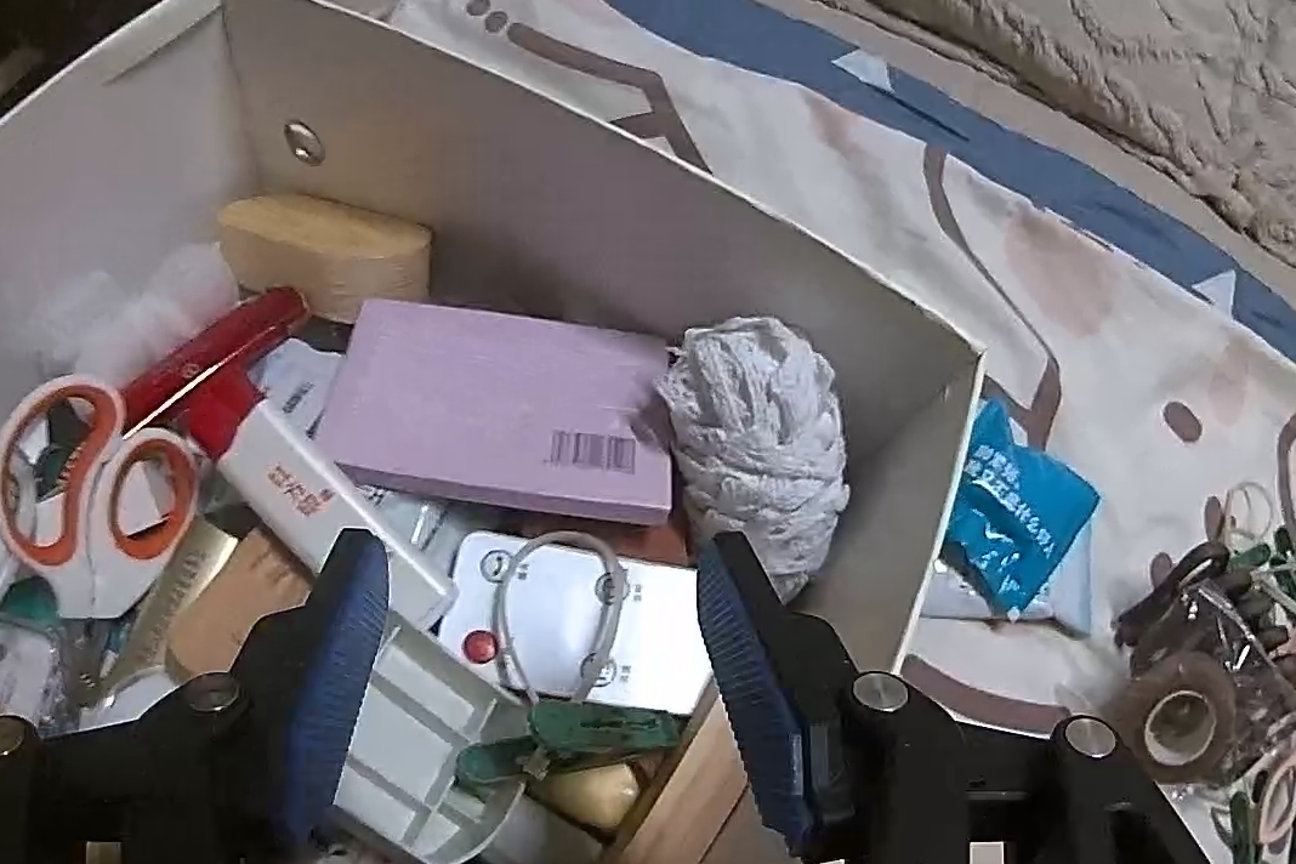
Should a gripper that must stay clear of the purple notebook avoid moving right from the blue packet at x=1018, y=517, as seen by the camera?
No
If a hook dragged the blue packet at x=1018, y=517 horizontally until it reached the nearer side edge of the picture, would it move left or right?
Right
